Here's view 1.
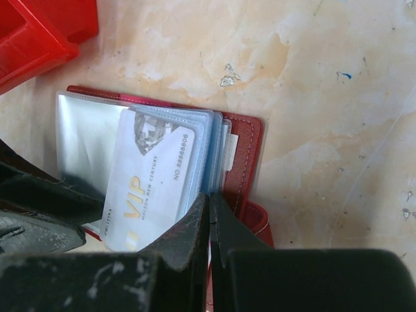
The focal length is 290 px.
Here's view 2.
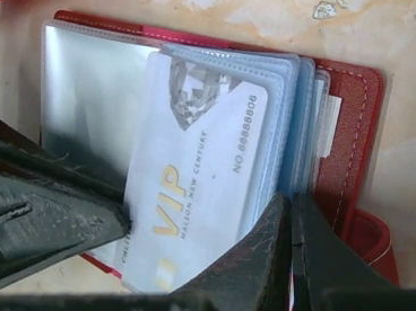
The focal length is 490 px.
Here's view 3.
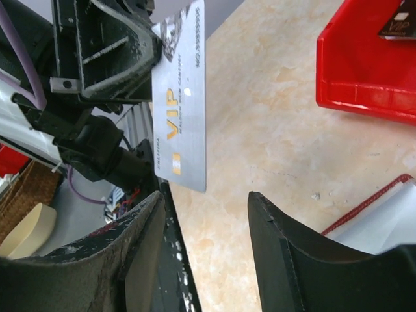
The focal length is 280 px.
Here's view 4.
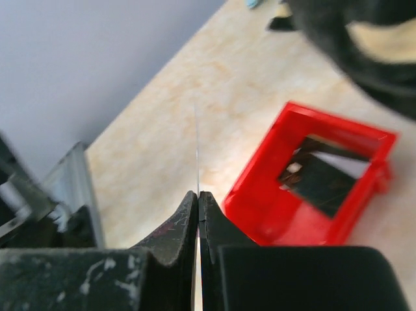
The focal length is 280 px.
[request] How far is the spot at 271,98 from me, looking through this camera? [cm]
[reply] 43.2 centimeters
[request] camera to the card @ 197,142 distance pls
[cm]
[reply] 48.6 centimeters
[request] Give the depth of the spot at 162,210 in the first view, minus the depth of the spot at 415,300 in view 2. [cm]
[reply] 12.7 centimeters
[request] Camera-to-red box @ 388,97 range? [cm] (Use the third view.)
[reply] 22.7 centimeters
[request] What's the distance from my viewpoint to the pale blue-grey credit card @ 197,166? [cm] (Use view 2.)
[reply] 16.5 centimeters
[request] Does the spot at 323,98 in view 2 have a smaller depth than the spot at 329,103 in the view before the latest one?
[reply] yes
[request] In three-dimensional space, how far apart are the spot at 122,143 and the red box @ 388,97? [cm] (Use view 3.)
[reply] 54.3 centimeters
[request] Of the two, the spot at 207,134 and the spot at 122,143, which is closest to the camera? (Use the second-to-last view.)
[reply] the spot at 207,134
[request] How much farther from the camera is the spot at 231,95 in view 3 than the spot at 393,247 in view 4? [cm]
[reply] 19.0 centimeters
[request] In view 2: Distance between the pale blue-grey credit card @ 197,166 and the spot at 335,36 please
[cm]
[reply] 6.1 centimeters
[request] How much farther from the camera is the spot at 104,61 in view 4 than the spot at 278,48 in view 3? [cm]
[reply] 18.8 centimeters
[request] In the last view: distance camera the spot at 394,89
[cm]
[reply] 26.1 centimeters
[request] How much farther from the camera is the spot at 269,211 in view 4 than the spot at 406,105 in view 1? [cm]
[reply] 24.4 centimeters
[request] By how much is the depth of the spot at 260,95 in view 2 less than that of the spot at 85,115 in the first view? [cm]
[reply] 5.5 centimeters
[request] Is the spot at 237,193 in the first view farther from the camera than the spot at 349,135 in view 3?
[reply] no
